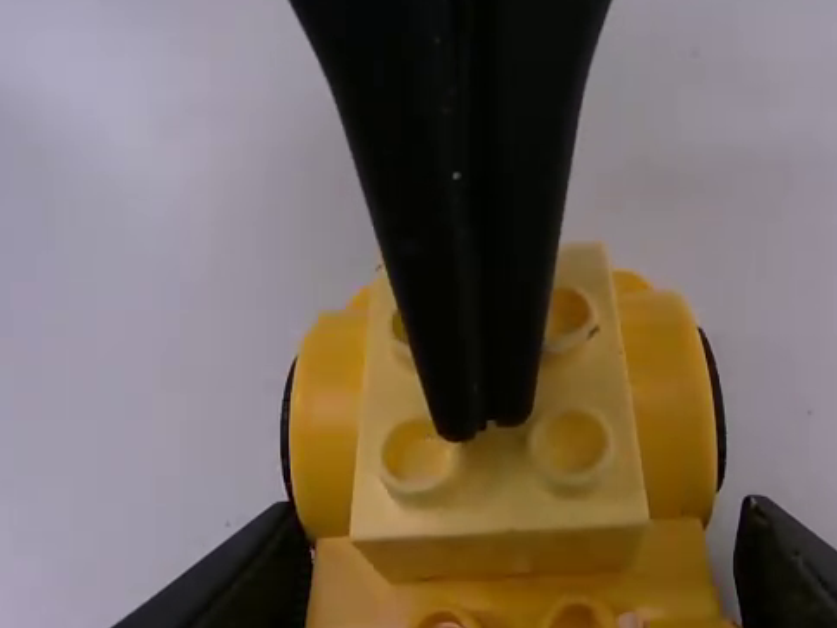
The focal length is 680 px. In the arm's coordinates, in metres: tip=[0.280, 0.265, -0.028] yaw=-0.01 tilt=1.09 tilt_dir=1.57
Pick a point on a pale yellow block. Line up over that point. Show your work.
Pale yellow block: at (493, 554)
Spot straight below the gripper: (518, 538)
Offset right in the picture ≈ -0.002 m
Offset up in the picture ≈ -0.008 m
Picture right, in the arm's axes = (cos(yaw), sin(yaw)) = (cos(-0.01), sin(-0.01)) = (1.000, -0.010)
Picture up, in the arm's axes = (-sin(yaw), cos(yaw)) = (0.010, 1.000)
Move = offset right · picture right + offset up · picture up = -0.002 · (1.000, -0.010) + (-0.008) · (0.010, 1.000) = (-0.002, -0.008) m
Target = tip + move = (0.280, 0.265) + (-0.002, -0.008) = (0.278, 0.257) m
Length of the move = √((-0.002)² + (-0.008)²) = 0.008 m
Lined up already (within 0.02 m)? 0.008 < 0.02, so yes
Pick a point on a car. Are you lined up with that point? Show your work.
Car: at (677, 414)
Spot straight below the gripper: (518, 538)
Offset right in the picture ≈ 0.020 m
Offset up in the picture ≈ 0.009 m
Picture right, in the arm's axes = (cos(yaw), sin(yaw)) = (cos(-0.01), sin(-0.01)) = (1.000, -0.010)
Picture up, in the arm's axes = (-sin(yaw), cos(yaw)) = (0.010, 1.000)
Move = offset right · picture right + offset up · picture up = 0.020 · (1.000, -0.010) + 0.009 · (0.010, 1.000) = (0.020, 0.009) m
Target = tip + move = (0.280, 0.265) + (0.020, 0.009) = (0.300, 0.274) m
Length of the move = √(0.020² + 0.009²) = 0.022 m
Lined up (within 0.02 m)? 0.022 ≥ 0.02, so no
